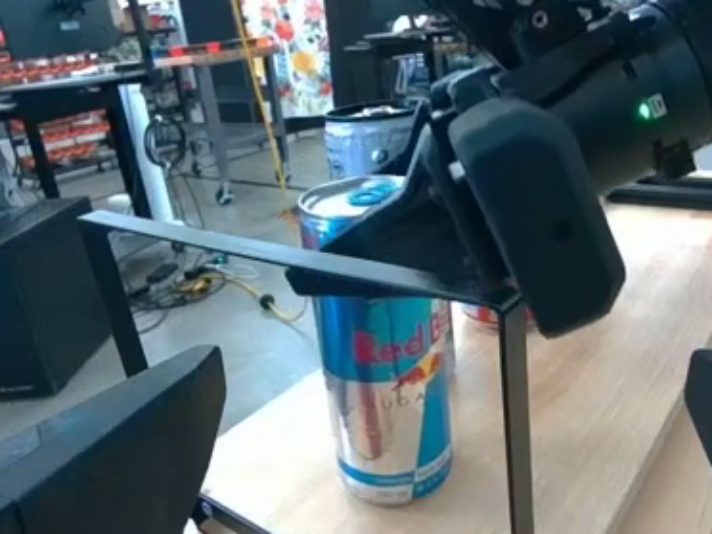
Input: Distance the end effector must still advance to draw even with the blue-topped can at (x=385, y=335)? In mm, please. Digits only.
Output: 121
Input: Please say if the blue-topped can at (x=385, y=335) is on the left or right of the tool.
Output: left
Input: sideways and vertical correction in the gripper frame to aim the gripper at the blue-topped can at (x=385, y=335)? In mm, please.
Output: 17 to the left, 53 down
